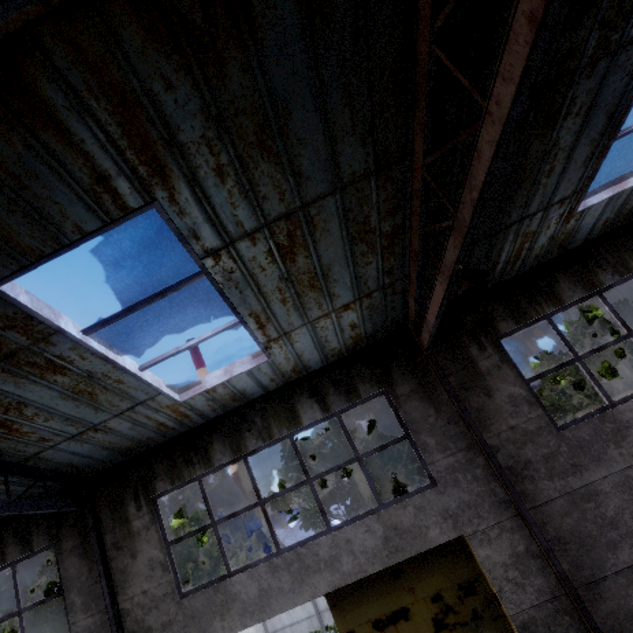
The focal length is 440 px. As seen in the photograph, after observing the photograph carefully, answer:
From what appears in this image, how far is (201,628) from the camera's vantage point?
26.3ft

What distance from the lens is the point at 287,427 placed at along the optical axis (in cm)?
923

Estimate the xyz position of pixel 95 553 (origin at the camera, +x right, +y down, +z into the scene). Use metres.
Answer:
(-4.65, 4.95, 8.49)

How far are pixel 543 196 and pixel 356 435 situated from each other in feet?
79.8

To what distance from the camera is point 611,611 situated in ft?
24.8

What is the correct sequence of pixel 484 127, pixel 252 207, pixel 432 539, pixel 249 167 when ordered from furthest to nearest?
pixel 432 539, pixel 252 207, pixel 249 167, pixel 484 127

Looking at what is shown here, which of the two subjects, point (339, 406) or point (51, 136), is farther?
point (339, 406)

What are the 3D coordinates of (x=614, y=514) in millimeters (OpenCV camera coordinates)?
(5095, 3451, 8063)

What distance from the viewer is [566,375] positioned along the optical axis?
88.9 ft

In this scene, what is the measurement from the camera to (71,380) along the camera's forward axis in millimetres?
6147

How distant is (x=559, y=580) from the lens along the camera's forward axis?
7.78m

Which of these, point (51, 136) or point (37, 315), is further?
point (37, 315)

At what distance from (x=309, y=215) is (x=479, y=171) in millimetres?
2009

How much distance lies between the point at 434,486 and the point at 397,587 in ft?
6.48

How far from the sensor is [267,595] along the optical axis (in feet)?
26.6

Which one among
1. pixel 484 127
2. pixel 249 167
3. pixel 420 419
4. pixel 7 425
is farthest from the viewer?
pixel 420 419

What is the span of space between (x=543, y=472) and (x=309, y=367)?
15.6 ft

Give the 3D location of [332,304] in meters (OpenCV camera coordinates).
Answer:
(0.24, -0.20, 7.59)

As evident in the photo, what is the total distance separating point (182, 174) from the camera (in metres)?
4.24

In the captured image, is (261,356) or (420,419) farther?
(420,419)

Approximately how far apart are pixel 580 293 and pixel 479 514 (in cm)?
489

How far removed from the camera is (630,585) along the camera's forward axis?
302 inches

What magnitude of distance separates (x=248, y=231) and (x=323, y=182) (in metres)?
1.05
